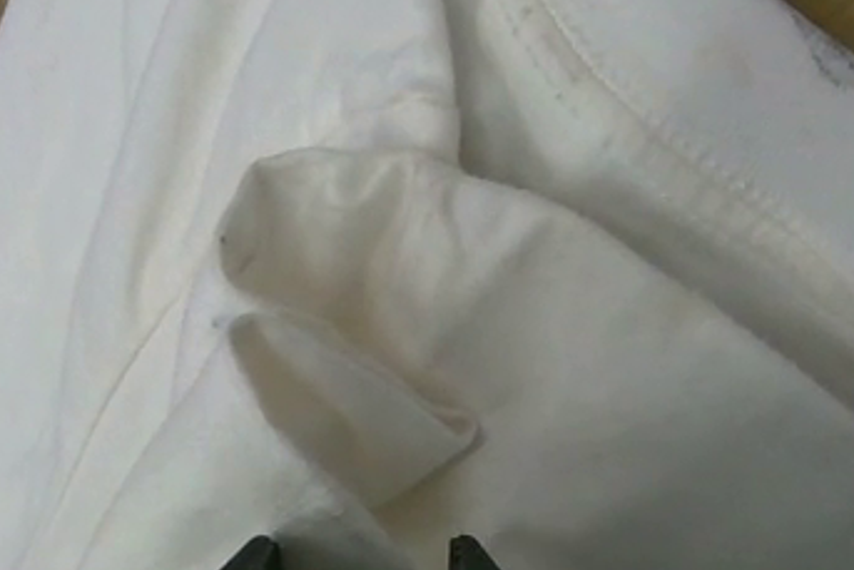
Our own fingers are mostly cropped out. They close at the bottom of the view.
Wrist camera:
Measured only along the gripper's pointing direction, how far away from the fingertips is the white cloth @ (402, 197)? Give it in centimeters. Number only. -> 3.9
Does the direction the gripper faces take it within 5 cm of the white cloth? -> yep
